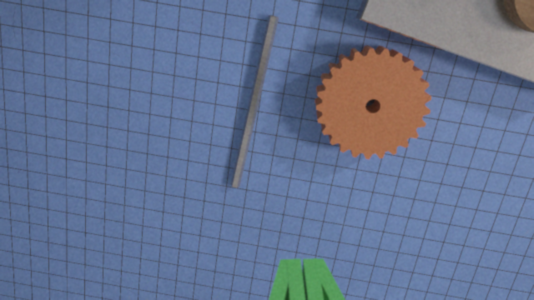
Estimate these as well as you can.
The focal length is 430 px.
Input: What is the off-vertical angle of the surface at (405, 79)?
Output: 90°
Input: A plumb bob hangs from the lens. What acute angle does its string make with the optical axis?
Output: 20°
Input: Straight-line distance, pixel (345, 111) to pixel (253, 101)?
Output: 4.1 centimetres
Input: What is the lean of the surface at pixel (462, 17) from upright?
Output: 90°
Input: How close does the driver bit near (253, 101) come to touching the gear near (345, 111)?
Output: 2.3 centimetres
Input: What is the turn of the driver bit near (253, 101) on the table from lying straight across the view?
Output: 77°
